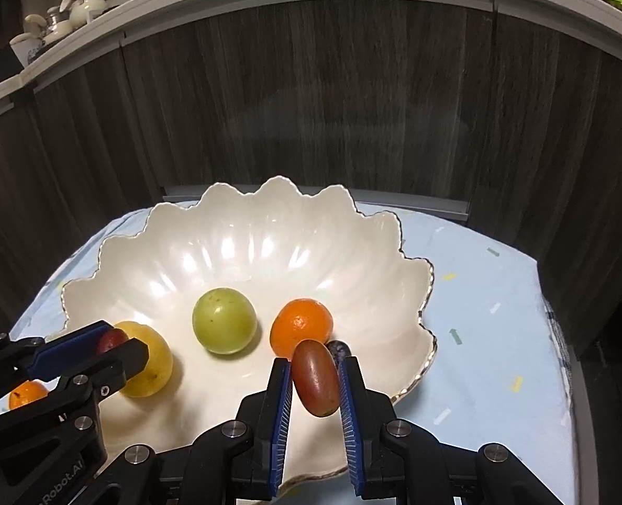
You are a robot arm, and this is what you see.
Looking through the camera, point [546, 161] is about 38.5 centimeters away.
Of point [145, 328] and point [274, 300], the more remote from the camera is point [274, 300].
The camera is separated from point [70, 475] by 6.0 centimeters.
